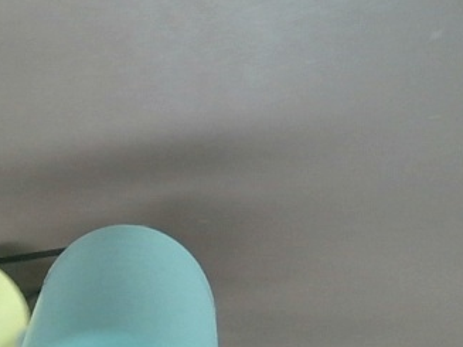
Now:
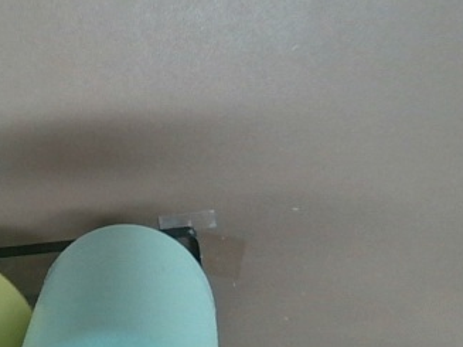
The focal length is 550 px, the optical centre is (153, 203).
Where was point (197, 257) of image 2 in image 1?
hidden
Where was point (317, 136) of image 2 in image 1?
[214, 169]
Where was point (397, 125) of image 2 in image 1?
[270, 158]
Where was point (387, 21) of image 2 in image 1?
[253, 88]
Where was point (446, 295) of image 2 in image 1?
[324, 278]
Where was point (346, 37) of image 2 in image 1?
[226, 100]
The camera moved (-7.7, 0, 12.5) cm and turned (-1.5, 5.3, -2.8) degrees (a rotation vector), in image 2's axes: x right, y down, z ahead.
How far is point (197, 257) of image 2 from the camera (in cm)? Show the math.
Match in image 1: hidden, so can't triangulate
Estimated depth ≈ 29.7 cm
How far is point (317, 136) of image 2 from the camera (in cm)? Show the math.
Match in image 1: (214, 169)
Lens distortion: small
Corrected for the turn = (214, 169) rotated by (1.5, -5.3, 2.8) degrees = (165, 157)
Disparity in x = 165 − 317 = -152 px
Pixels from centre = 165 − 153 = 12 px
Depth = (focal length × move right − pixels from centre × move ahead) / disparity = (550 × (-7.7) − 12 × 12.5) / (-152) = (-4235 − 150) / (-152) = -4385 / (-152) = 28.8 cm
